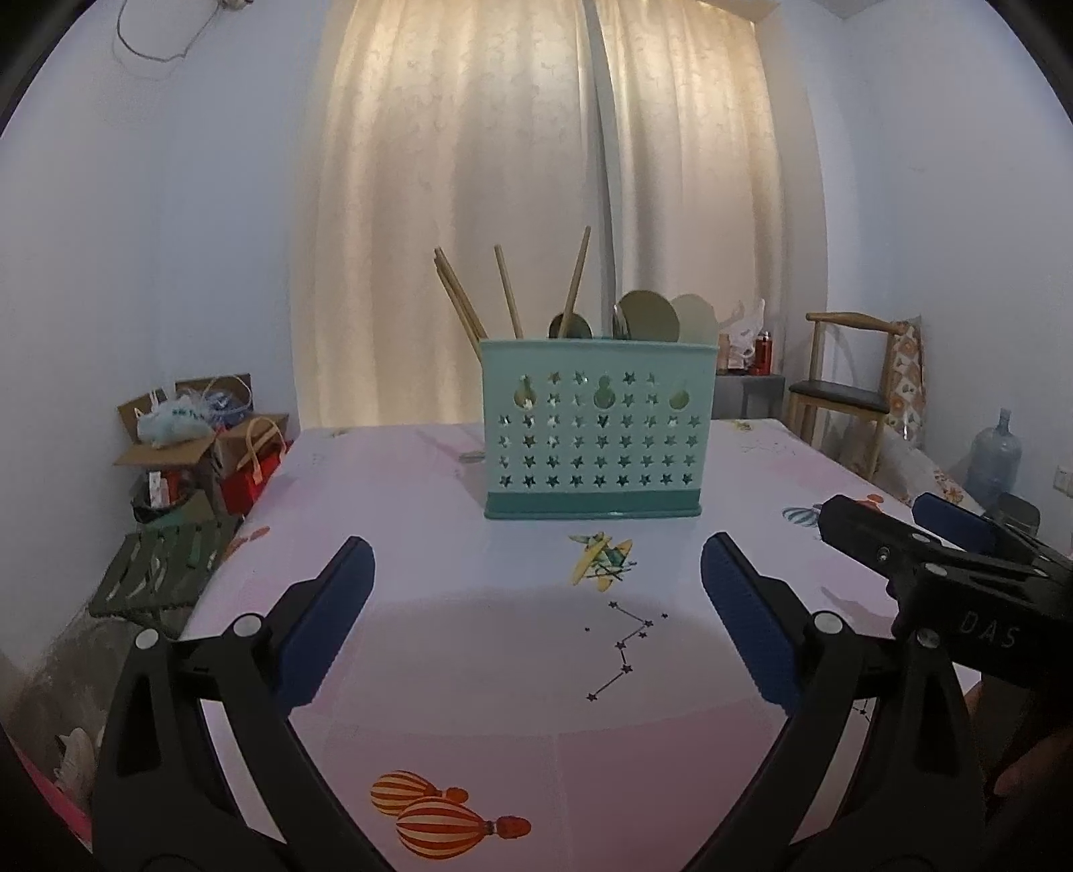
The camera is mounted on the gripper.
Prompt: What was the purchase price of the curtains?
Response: The photo cannot show that

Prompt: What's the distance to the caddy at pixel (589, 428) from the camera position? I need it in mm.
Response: About 331 mm.

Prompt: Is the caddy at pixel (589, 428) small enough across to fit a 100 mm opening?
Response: No.

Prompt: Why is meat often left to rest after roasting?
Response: Resting allows the juices to redistribute, so the meat stays moist when it is cut.

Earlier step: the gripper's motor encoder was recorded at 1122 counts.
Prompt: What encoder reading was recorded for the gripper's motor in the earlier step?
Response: 1122 counts

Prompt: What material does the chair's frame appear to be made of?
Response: Wood

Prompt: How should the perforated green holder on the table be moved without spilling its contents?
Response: Keep it upright and lift gently

